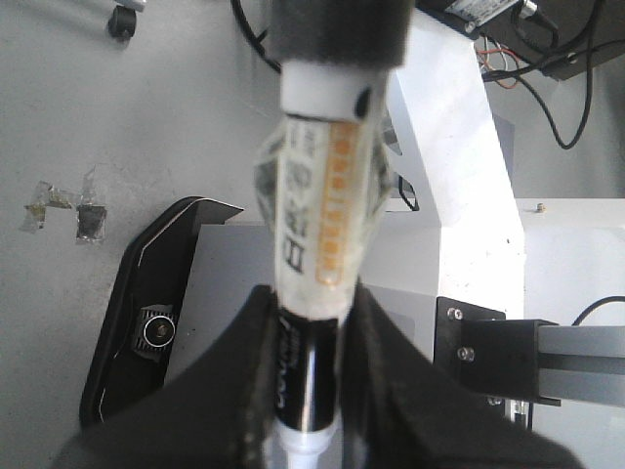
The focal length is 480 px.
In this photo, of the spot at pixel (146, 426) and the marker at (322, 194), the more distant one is the marker at (322, 194).
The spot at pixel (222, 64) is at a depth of 112 cm.
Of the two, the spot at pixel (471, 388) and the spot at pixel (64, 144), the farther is the spot at pixel (64, 144).
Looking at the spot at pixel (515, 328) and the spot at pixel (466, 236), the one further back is the spot at pixel (466, 236).
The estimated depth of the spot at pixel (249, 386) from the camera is 7 cm.
